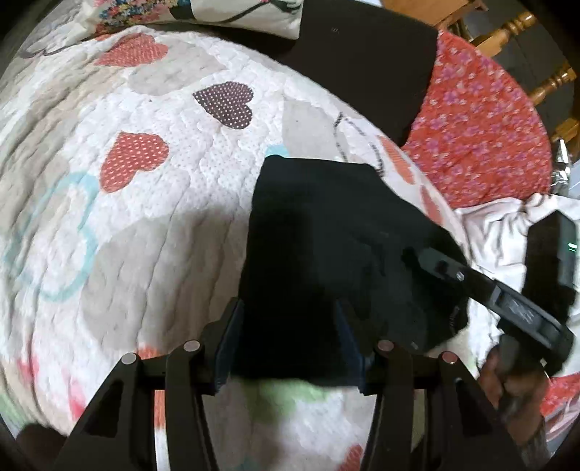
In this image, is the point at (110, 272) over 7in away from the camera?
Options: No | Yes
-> No
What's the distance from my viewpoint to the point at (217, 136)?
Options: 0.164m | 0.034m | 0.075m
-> 0.164m
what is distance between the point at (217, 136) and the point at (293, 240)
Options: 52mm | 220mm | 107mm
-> 107mm
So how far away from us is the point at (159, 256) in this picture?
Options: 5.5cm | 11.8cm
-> 11.8cm
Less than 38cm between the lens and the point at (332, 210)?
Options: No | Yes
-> Yes
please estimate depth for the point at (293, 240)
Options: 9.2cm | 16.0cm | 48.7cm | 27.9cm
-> 16.0cm
